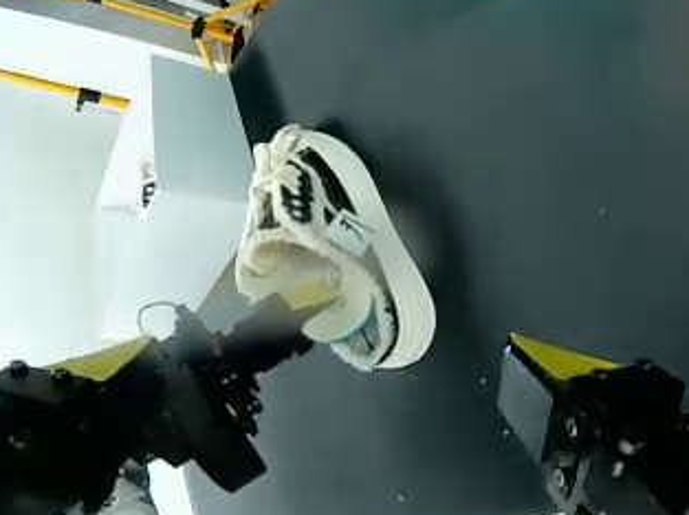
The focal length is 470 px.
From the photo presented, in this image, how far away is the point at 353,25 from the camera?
44.4 centimetres

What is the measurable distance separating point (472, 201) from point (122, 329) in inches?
22.93

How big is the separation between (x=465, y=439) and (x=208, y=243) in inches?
15.63

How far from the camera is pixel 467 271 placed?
32.1cm

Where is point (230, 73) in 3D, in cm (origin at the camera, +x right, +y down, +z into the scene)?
(-18.4, -28.9, 68.2)

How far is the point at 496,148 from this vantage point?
0.306m

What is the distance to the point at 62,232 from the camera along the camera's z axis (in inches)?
58.97

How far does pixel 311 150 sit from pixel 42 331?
1450mm

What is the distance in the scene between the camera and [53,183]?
1.520m

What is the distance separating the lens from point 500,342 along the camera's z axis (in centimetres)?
29.7

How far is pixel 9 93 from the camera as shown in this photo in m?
1.465

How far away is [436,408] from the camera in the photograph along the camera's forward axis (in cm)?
33.3

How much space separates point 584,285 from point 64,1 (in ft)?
7.755

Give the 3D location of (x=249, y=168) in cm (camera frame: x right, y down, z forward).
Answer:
(-12.2, -11.3, 58.1)

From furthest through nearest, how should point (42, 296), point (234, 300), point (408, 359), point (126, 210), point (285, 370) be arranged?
point (42, 296), point (126, 210), point (234, 300), point (285, 370), point (408, 359)

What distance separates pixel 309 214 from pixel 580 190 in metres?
0.187

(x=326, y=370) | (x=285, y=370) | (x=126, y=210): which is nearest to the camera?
(x=326, y=370)

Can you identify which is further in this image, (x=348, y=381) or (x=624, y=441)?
(x=348, y=381)

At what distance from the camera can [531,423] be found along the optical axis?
0.306 ft

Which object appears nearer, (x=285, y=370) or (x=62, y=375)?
(x=62, y=375)

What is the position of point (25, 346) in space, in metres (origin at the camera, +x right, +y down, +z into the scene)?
(-1.069, 0.349, 1.290)

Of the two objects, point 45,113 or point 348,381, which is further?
point 45,113

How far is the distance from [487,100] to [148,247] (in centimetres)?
42.5
